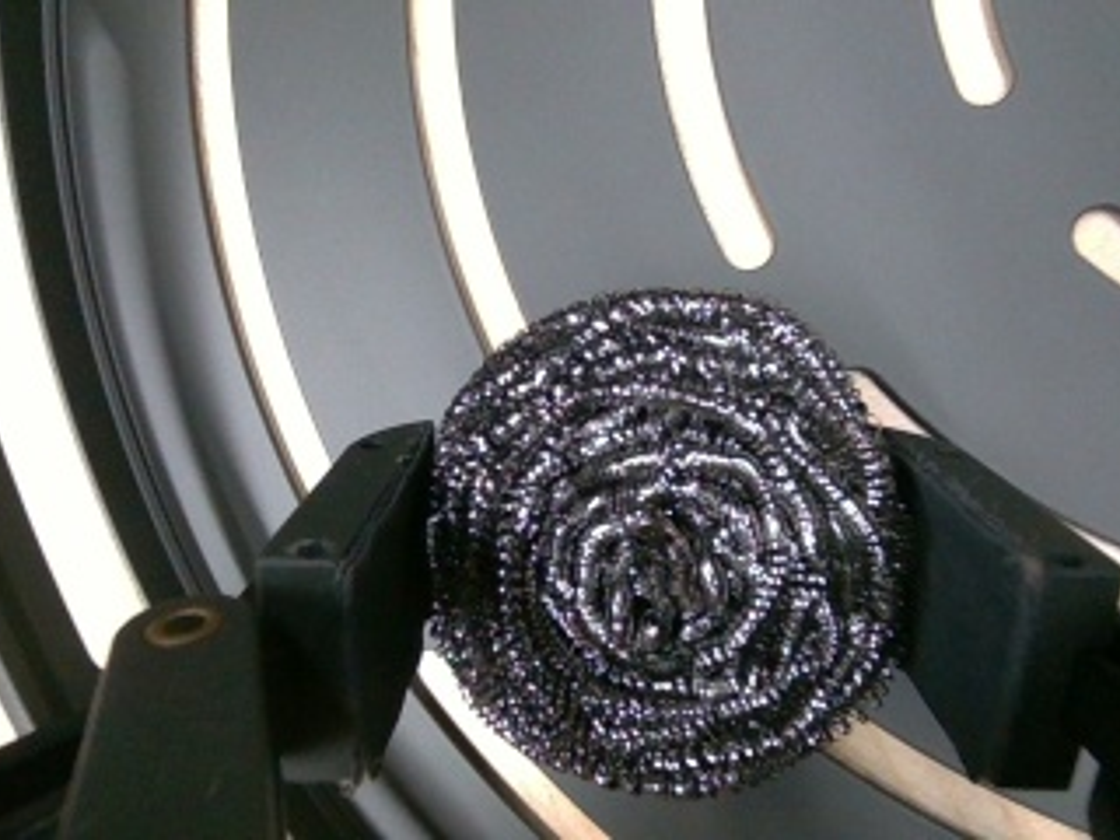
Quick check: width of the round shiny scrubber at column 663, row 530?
approx. 4.5 centimeters
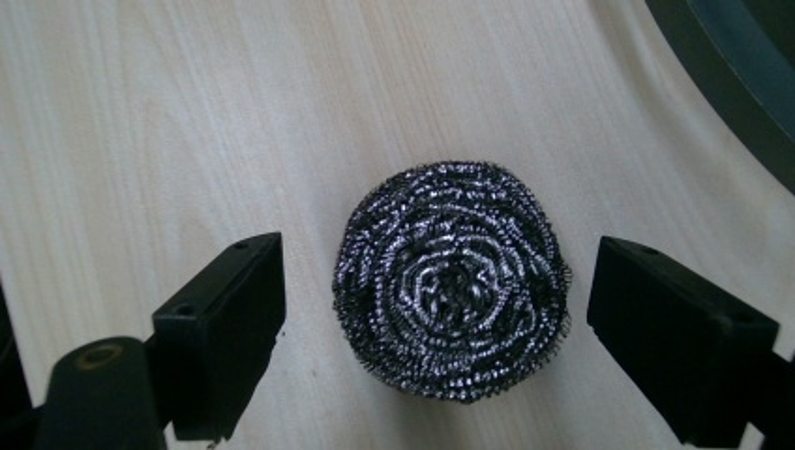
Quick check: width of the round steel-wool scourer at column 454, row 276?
approx. 5.5 centimeters
